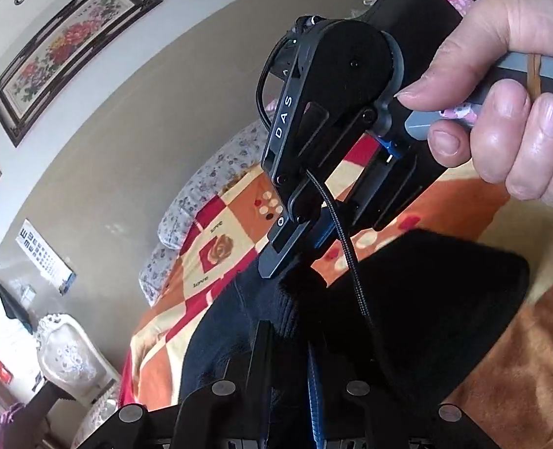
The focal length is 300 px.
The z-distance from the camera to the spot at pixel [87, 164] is 146.9 centimetres.
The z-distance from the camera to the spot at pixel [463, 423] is 5.4 centimetres.
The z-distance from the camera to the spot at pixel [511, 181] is 9.1 centimetres.
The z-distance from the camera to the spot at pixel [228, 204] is 111.7 centimetres.
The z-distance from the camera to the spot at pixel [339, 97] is 11.4 centimetres.
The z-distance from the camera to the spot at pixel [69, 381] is 125.3 centimetres.
